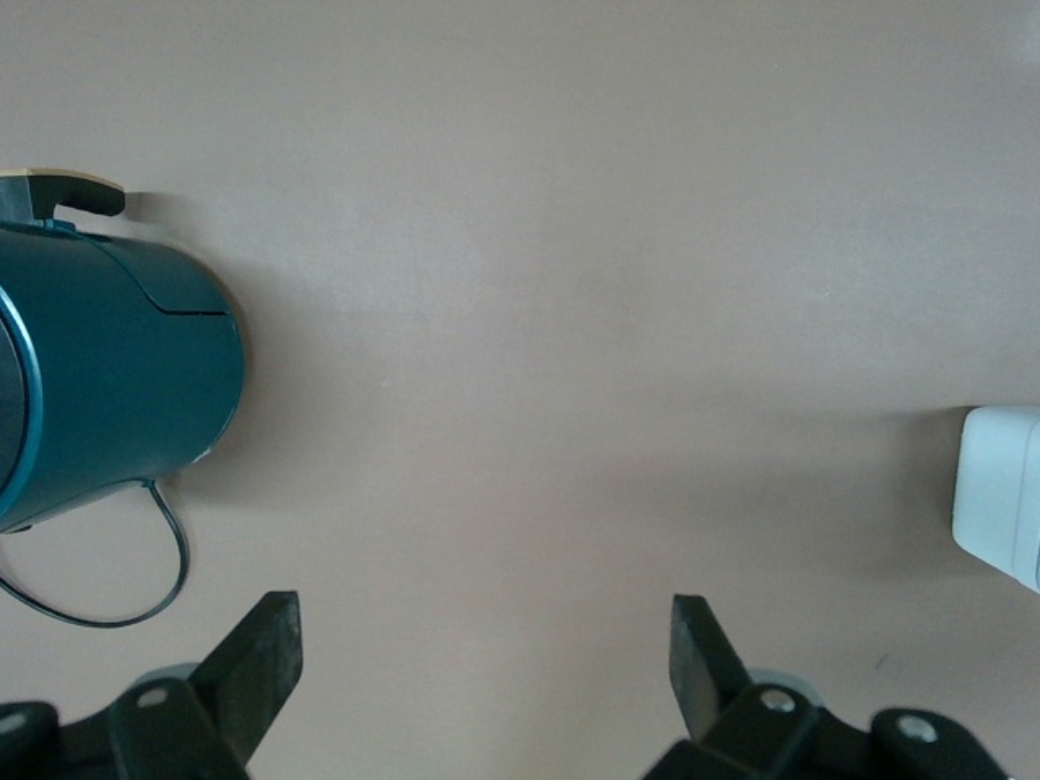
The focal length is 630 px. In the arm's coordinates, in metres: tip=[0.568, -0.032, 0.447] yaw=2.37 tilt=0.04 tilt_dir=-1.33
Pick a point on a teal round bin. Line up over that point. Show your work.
Teal round bin: pixel (114, 382)
Where the gripper would land: (530, 431)
Error right in the image ≈ -0.263 m
Error up in the image ≈ 0.059 m
Image right, in the arm's axes = (cos(yaw), sin(yaw)) = (cos(2.37), sin(2.37)) = (-0.717, 0.697)
Image up, in the arm's axes = (-sin(yaw), cos(yaw)) = (-0.697, -0.717)
Move = error right × image right + error up × image up = -0.263 × (-0.717, 0.697) + 0.059 × (-0.697, -0.717) = (0.147, -0.226) m
Target = tip + move = (0.568, -0.032) + (0.147, -0.226) = (0.715, -0.258) m
Length of the move = √(0.147² + (-0.226)²) = 0.270 m
Lined up to begin with (within 0.02 m)? 0.270 ≥ 0.02, so no
